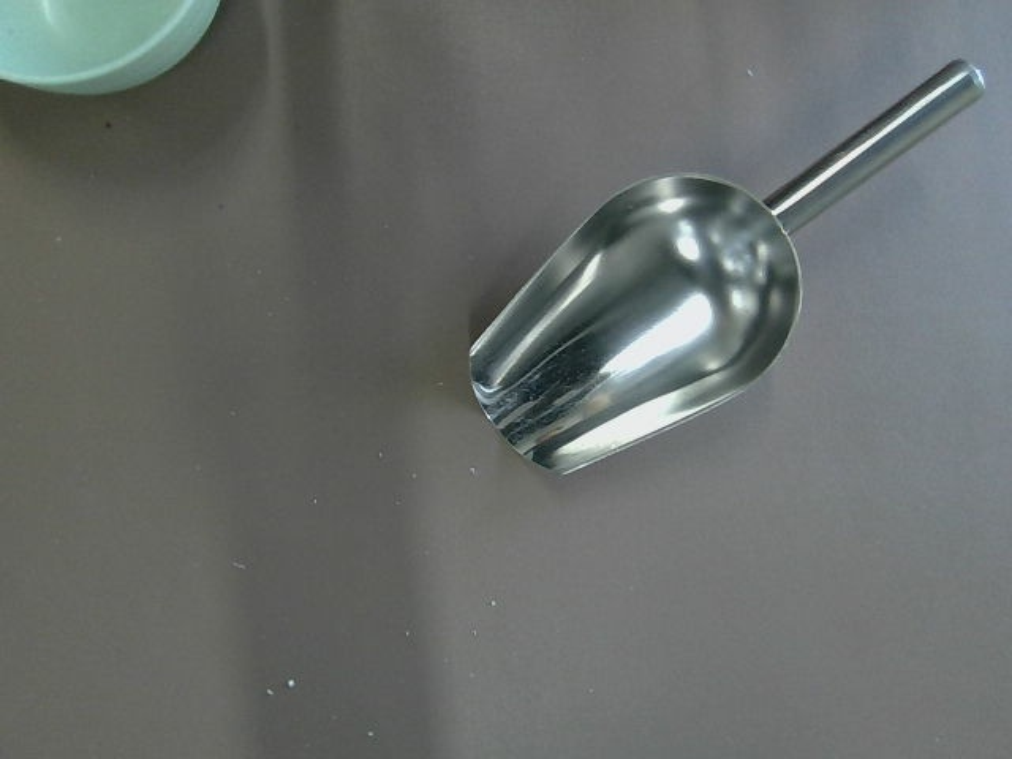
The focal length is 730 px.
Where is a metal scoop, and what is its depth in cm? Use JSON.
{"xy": [641, 326], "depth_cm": 31.2}
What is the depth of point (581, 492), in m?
0.341
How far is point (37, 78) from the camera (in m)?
0.287
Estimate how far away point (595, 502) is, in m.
0.341
